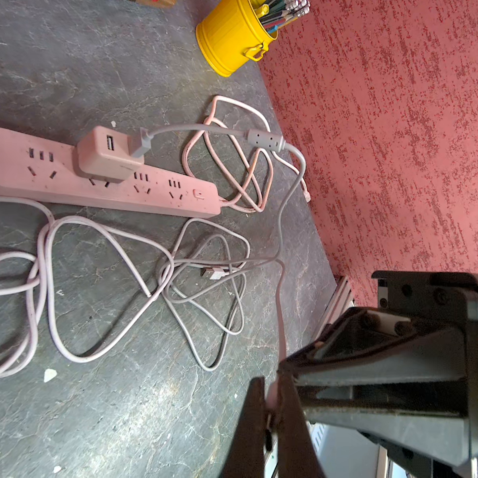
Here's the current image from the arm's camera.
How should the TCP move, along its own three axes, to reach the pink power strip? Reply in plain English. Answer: Using the gripper's own axes, the move from the fingertips to the pink power strip is 18.8 cm left, 4.2 cm up and 14.7 cm forward.
